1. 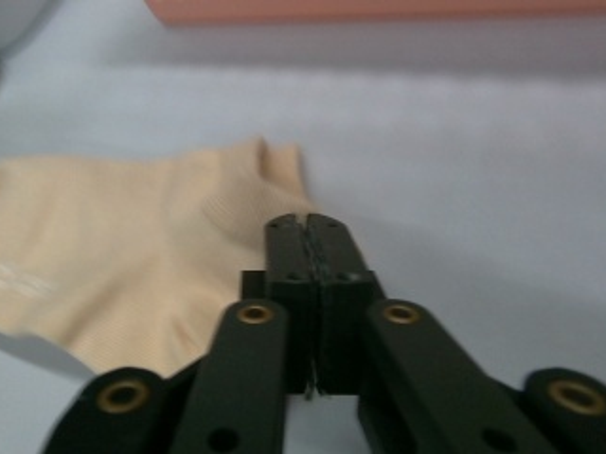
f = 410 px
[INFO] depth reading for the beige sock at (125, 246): 136 millimeters
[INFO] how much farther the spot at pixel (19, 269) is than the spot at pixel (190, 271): 36 millimeters
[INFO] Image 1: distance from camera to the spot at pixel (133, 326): 112 millimeters
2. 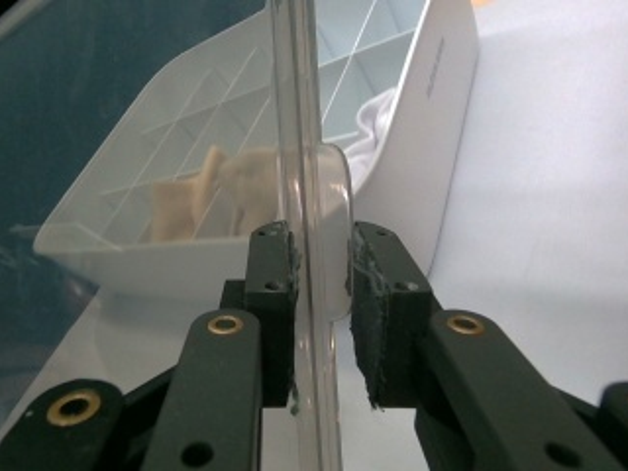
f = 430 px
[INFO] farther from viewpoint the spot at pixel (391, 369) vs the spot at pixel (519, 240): the spot at pixel (519, 240)
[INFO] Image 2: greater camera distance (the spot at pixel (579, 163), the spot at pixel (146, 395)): the spot at pixel (579, 163)
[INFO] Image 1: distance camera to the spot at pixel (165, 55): 210 millimeters
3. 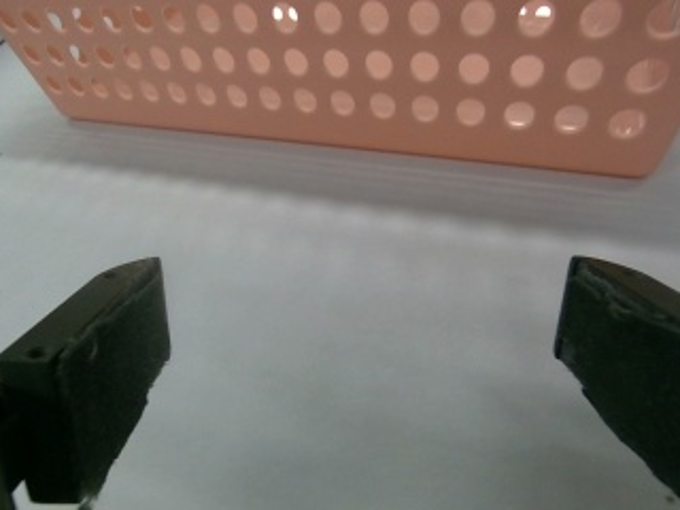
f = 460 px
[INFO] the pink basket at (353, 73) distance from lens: 155 millimeters
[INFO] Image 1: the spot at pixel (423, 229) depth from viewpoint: 123 millimeters
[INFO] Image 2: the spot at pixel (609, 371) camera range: 149 millimeters
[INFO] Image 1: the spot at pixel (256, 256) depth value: 115 millimeters
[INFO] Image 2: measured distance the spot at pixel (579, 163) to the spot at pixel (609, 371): 98 millimeters
